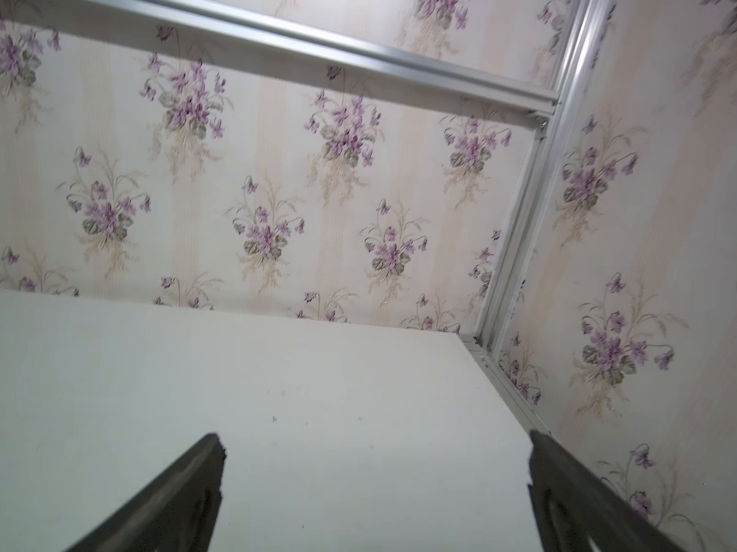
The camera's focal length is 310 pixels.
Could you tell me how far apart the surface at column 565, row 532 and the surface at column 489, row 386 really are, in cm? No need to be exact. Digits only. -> 40
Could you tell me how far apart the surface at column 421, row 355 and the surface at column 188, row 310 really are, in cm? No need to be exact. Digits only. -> 36
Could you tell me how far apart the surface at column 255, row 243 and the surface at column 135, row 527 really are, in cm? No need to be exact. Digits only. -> 51
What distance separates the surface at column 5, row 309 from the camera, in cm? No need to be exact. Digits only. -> 39
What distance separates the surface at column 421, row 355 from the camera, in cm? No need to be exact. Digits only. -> 49
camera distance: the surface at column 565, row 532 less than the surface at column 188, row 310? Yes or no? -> yes
